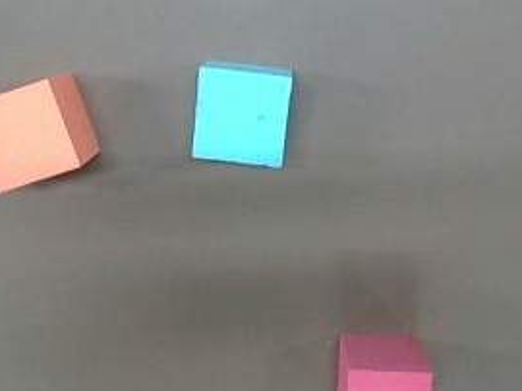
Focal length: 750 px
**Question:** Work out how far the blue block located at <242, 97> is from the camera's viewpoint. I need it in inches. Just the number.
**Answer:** 18.7

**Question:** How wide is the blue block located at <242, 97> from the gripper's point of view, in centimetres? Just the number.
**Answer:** 5.8

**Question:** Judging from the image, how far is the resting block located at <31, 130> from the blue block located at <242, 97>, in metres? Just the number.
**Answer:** 0.136

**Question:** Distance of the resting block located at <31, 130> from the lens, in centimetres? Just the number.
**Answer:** 47.6

